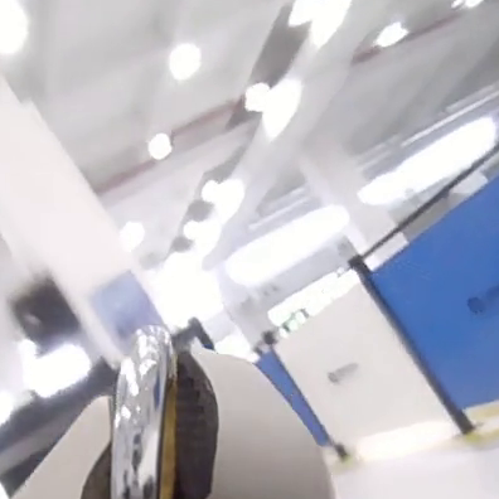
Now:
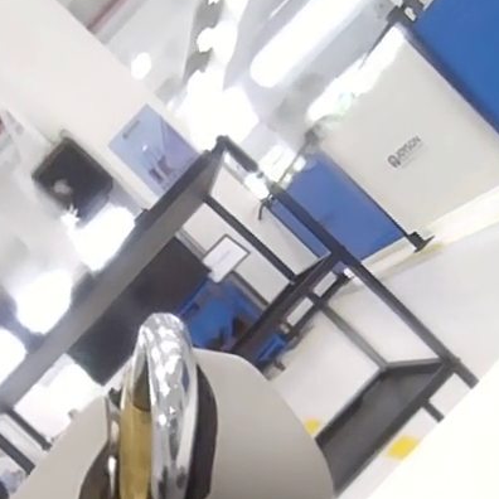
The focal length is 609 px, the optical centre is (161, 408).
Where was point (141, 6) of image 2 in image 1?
[144, 188]
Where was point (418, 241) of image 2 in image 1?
[343, 453]
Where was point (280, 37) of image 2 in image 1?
[256, 245]
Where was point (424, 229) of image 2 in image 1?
[348, 444]
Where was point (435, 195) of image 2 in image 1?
[363, 417]
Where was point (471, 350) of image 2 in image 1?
out of view
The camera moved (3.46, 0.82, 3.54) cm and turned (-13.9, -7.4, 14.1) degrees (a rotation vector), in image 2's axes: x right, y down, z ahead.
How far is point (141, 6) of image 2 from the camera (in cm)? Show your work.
Match in image 1: (144, 188)
Lens distortion: too large to triangulate
Depth ≈ 480.6 cm
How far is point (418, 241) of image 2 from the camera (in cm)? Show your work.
Match in image 1: (343, 453)
Lens distortion: small
Corrected for the turn = (343, 453) rotated by (13.9, 7.4, -14.1) degrees = (424, 244)
Parallax in x = 424 - 418 = 6 px, too small to triangulate
Depth ≈ 378.9 cm
